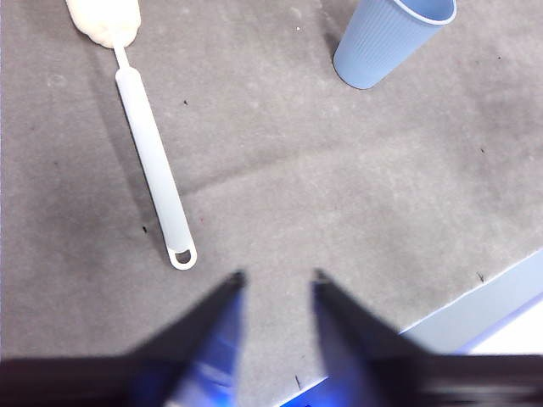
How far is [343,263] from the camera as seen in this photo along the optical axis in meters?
0.335

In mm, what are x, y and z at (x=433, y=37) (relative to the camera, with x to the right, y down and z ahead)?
(204, -219, 509)

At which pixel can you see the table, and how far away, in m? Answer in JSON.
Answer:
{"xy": [356, 220], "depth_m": 0.357}

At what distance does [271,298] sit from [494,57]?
48.3cm

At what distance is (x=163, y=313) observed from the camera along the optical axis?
0.268 meters

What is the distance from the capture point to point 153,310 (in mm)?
267

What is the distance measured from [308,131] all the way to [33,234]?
243 mm

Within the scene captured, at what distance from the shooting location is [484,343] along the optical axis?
354mm

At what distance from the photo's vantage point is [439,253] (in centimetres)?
37.7

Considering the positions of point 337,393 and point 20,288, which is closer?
point 337,393

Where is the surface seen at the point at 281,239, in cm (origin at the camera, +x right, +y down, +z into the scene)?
(0.3, 3.0, 32.2)

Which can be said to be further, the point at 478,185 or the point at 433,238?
the point at 478,185

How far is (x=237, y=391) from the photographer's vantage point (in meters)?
0.267

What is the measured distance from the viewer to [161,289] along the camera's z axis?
274 mm

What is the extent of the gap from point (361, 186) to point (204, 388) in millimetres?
309

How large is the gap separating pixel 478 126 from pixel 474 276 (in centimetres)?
19.6

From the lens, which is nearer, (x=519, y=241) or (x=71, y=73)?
(x=71, y=73)

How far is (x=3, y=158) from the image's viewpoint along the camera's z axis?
27.0cm

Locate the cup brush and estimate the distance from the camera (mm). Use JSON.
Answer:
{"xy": [153, 161], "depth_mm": 290}
